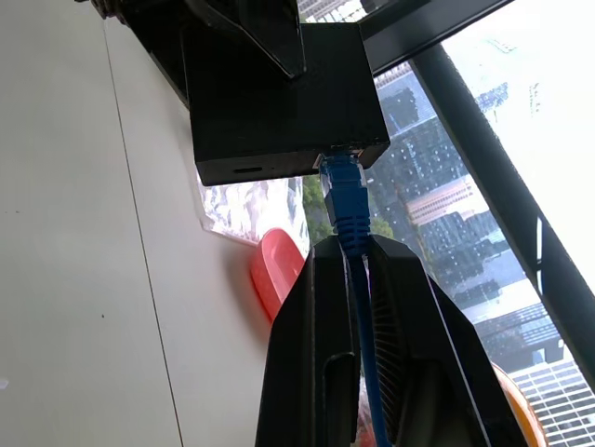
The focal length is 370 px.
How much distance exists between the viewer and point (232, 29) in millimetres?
104

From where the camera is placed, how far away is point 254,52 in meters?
0.108

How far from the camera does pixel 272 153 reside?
108mm

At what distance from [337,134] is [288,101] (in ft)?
0.058

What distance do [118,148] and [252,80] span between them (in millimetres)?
284

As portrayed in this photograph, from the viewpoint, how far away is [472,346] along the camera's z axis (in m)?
0.065

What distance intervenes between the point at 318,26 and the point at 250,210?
0.422 metres

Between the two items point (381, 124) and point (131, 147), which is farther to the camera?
point (131, 147)

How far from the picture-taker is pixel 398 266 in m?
0.075

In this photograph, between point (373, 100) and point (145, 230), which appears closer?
point (373, 100)

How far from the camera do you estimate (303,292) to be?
0.235 feet

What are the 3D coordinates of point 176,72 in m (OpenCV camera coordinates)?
(-0.040, -0.051, 0.125)

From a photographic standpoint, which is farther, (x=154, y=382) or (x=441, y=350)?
(x=154, y=382)

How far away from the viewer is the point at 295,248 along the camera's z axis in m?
0.561

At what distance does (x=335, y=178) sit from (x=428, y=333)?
5.5 cm

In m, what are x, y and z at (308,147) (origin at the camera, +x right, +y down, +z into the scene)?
(0.005, -0.022, 0.110)

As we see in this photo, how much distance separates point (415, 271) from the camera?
74mm

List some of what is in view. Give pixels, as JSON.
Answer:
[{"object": "blue Ethernet cable", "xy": [345, 200]}]
